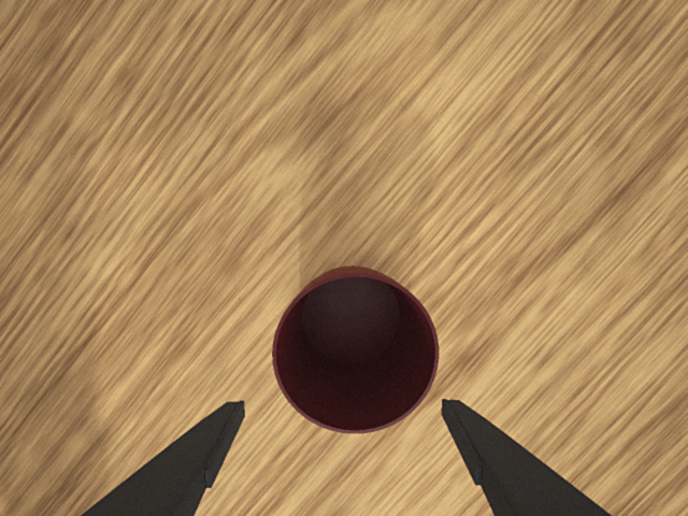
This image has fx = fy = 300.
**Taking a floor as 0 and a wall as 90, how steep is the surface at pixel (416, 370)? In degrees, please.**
88 deg

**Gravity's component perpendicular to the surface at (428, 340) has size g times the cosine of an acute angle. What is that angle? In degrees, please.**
89 deg

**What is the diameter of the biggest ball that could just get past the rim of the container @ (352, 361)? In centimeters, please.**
8.5cm

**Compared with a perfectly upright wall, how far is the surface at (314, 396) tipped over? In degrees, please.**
2 deg

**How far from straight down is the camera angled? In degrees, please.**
6 deg

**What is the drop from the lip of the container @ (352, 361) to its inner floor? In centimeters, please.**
7.0cm

